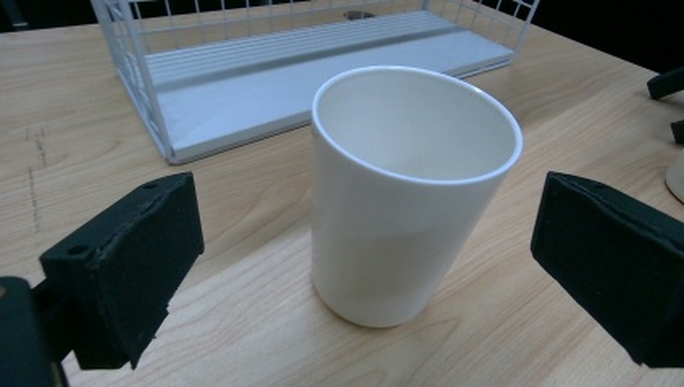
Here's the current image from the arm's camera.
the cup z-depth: 10.3cm
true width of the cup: 6.0cm
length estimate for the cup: 11.2cm
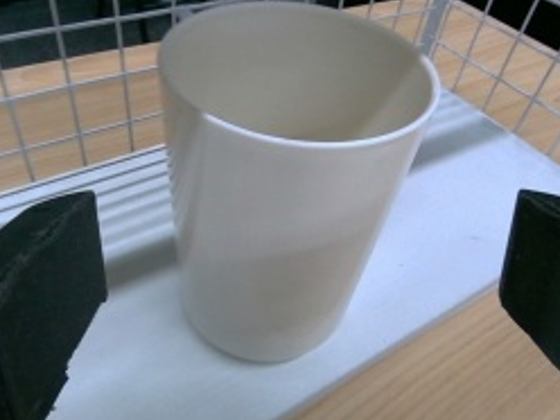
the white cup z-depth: 10.6cm
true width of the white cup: 6.1cm
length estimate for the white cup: 11.3cm
